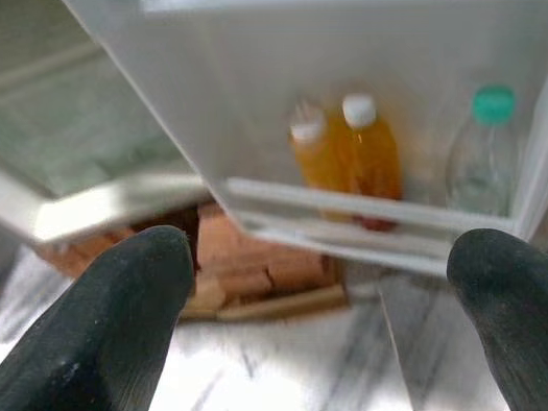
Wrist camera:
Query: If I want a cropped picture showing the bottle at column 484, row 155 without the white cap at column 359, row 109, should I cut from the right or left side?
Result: Left
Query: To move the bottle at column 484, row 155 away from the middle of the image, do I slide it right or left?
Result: Right
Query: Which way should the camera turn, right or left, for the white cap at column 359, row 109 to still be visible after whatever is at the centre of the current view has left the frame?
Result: Right
